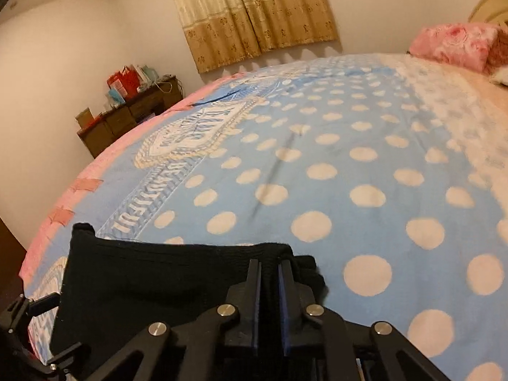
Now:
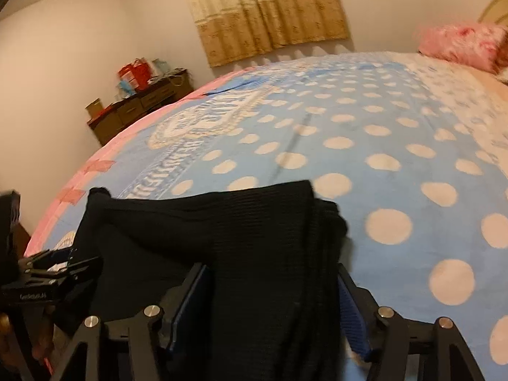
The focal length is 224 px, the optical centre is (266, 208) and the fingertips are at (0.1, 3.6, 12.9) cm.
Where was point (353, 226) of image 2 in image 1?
[331, 277]
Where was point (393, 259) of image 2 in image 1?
[370, 313]
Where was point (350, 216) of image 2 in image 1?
[329, 265]
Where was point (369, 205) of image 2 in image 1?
[349, 251]
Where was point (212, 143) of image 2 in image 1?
[195, 167]
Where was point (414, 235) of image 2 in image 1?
[395, 285]
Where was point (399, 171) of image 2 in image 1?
[384, 207]
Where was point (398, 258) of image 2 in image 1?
[378, 311]
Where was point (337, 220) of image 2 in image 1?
[311, 279]
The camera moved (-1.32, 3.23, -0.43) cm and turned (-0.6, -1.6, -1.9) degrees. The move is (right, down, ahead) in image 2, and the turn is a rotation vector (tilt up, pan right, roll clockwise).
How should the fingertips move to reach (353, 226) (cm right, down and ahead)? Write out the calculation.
Match in image 1: (331, 277)
Lens distortion: too large to triangulate
Depth by eye ≈ 13.9 cm
Right of the camera ≈ 5.7 cm
Down from the camera ≈ 1.2 cm
Offset = (right, down, depth) - fingertips = (5.7, 1.2, 13.9) - (0.1, 3.6, 12.9) = (5.6, -2.4, 1.0) cm
Between the fingers? no
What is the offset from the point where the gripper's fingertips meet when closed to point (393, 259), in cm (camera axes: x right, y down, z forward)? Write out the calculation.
Match in image 1: (370, 313)
Lens distortion: too large to triangulate
Depth by eye ≈ 11.3 cm
Right of the camera ≈ 7.4 cm
Down from the camera ≈ 3.0 cm
Offset = (right, down, depth) - fingertips = (7.4, 3.0, 11.3) - (0.1, 3.6, 12.9) = (7.3, -0.6, -1.6) cm
Between the fingers? no
